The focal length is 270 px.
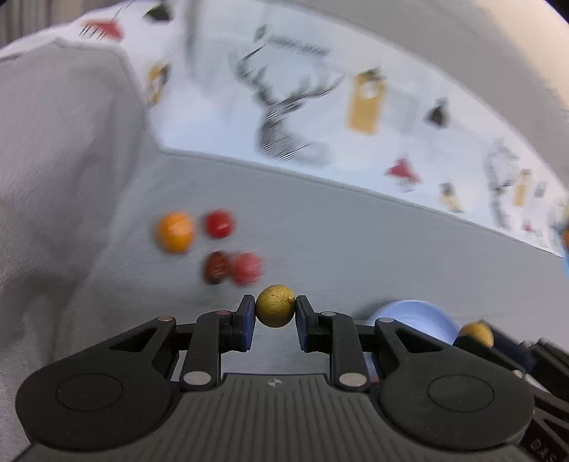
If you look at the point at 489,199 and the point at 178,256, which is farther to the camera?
the point at 489,199

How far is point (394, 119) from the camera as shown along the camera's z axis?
1.410 ft

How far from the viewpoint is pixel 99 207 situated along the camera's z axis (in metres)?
0.212

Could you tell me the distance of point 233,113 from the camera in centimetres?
38.6

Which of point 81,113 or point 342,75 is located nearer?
point 81,113

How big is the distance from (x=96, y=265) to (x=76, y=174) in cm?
9.5

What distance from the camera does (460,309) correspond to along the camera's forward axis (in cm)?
31.8

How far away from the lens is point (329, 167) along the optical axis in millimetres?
403

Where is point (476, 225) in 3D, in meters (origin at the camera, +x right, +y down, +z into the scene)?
(0.444, -0.028, 0.467)

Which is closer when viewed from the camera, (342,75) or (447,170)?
(342,75)

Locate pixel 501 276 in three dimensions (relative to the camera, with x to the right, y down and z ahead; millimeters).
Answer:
(468, 81, 400)

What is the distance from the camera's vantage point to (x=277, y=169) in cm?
36.8

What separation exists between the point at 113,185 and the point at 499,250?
0.725m

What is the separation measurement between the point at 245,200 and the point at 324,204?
10.9 cm

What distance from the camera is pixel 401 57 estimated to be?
368 mm

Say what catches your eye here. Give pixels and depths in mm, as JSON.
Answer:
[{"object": "orange fruit", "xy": [175, 231], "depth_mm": 231}, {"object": "speckled yellow-green round fruit", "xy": [275, 306], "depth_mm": 141}, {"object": "grey cloth", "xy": [356, 249], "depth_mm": 326}]

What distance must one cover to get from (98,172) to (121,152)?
0.048 m

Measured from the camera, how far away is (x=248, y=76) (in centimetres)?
37.6
